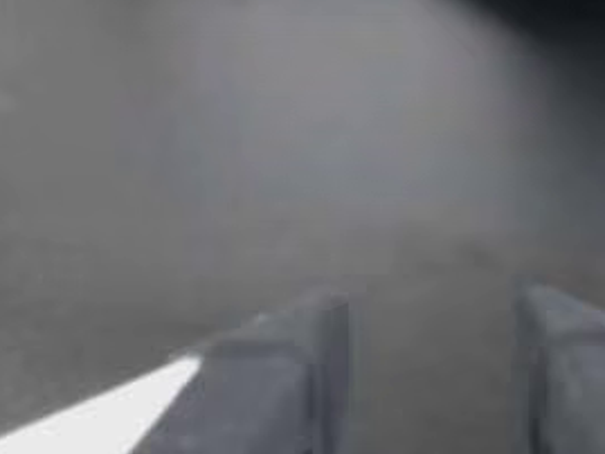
Distance (the surface at (x=30, y=412), the surface at (x=52, y=169)):
5.3 inches
Euclidean distance the surface at (x=408, y=266) to the surface at (x=561, y=88):
5.2 inches
the surface at (x=408, y=266) camera depth:
20.8 inches
the surface at (x=536, y=149) depth:
22.8 inches
the surface at (x=52, y=169) depth estimate:
23.2 inches
